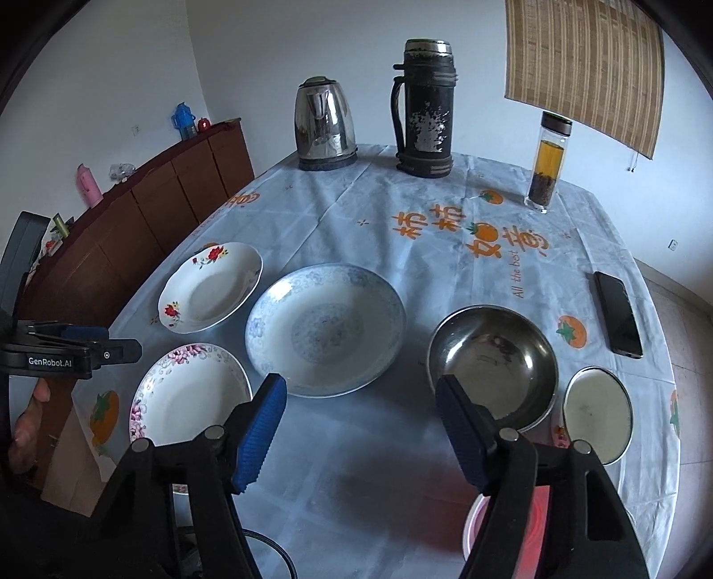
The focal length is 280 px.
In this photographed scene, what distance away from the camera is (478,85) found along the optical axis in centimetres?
114.8

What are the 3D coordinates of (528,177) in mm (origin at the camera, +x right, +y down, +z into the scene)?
(460, -352, 581)

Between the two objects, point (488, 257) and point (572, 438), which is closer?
point (572, 438)

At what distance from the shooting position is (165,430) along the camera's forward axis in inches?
9.20

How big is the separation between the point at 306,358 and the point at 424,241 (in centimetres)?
25.5

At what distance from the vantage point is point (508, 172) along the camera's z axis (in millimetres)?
595

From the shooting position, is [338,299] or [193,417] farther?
[338,299]

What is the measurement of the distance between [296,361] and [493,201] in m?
0.490

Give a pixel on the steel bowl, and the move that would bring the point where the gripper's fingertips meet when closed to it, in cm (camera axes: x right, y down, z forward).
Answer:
[493, 361], offset (12.9, 1.7, 11.0)

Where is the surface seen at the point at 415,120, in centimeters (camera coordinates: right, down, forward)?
(11.8, -39.3, 47.0)

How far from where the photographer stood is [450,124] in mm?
476

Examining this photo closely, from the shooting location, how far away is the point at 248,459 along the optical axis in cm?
7.0

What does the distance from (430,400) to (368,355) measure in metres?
0.079

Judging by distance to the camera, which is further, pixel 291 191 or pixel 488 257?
pixel 291 191

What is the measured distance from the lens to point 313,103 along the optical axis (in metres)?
0.500

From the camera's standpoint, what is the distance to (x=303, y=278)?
341 millimetres

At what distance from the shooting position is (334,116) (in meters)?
0.545

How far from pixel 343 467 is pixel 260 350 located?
0.151 meters
